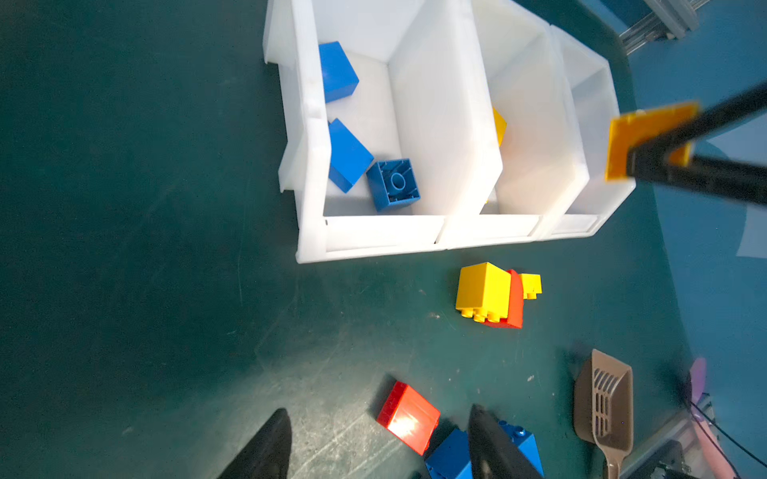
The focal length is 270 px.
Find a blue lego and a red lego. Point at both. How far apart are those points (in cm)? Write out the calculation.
Blue lego: pixel (339, 77), depth ≈ 20.0 cm
Red lego: pixel (408, 416), depth ≈ 19.2 cm
Offset in the image plane ≈ 23.7 cm
Depth offset = 20.0 - 19.2 = 0.8 cm
Distance = sqrt(offset in the image plane^2 + depth offset^2) = sqrt(23.7^2 + 0.8^2) = 23.7 cm
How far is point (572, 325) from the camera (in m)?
0.330
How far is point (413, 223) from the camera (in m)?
0.182
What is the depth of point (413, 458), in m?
0.205
